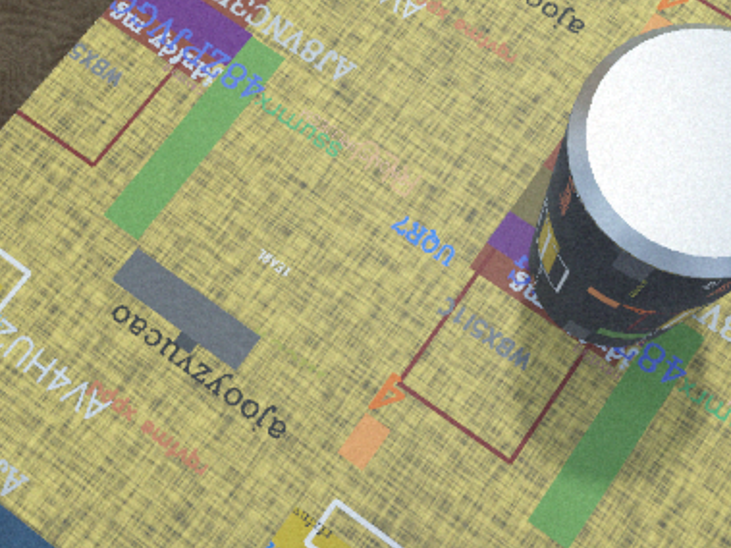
Depth reading at the spot at x=488, y=257, in millimeters?
Answer: about 297 mm
Next, the distance between the spot at x=602, y=122 and the can at x=679, y=182. [millimeters]
Answer: about 23 mm
how far away is the spot at x=120, y=12 from the spot at x=693, y=54
[millimeters]
Answer: about 252 mm
